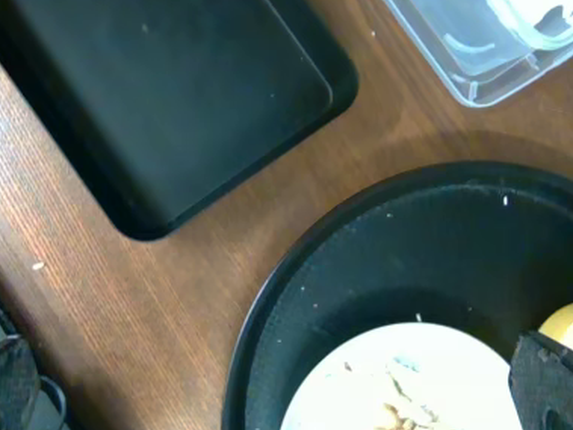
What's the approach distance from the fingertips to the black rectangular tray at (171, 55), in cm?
~29.2 cm
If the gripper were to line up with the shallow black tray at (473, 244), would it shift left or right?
Right
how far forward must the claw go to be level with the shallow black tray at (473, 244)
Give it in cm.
~23.9 cm
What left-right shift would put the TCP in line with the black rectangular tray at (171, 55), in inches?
3.1 in left
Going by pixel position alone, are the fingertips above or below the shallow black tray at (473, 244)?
Below
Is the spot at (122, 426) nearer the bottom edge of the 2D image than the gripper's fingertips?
Yes
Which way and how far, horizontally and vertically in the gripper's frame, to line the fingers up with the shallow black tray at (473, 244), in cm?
14.6 cm right, then 12.6 cm down
